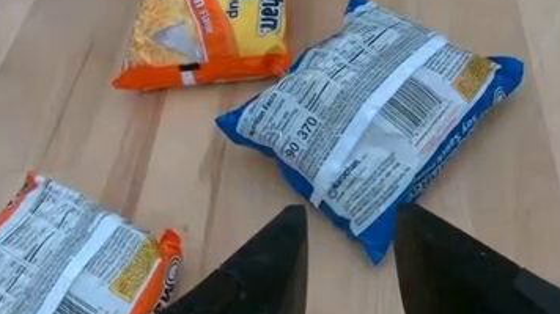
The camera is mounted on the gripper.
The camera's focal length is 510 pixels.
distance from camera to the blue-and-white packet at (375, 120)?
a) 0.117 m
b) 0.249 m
b)
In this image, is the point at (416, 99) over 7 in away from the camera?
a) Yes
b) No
a)
